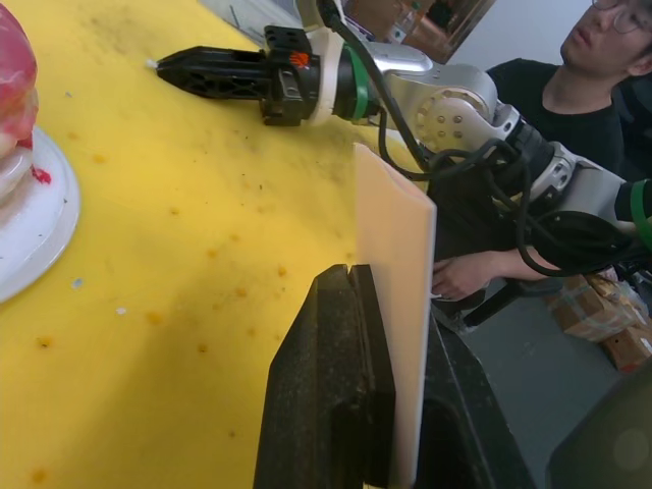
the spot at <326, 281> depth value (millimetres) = 81
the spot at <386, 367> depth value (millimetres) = 61
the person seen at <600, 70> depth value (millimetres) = 815
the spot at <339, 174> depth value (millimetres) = 312
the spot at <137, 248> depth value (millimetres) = 174
